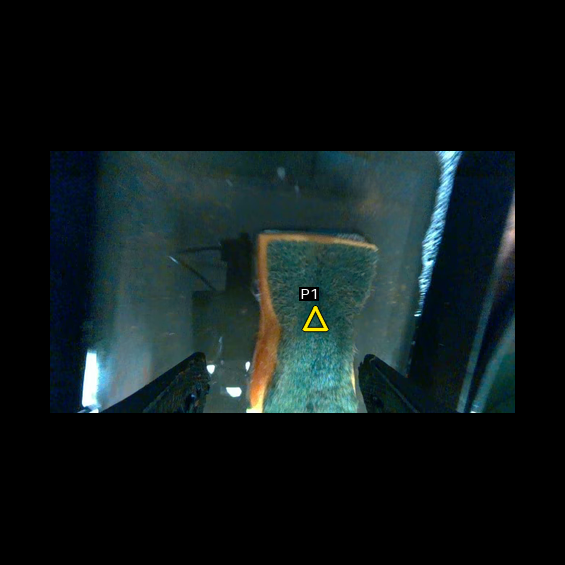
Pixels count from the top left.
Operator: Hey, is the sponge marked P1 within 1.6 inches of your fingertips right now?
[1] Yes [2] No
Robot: [1] Yes
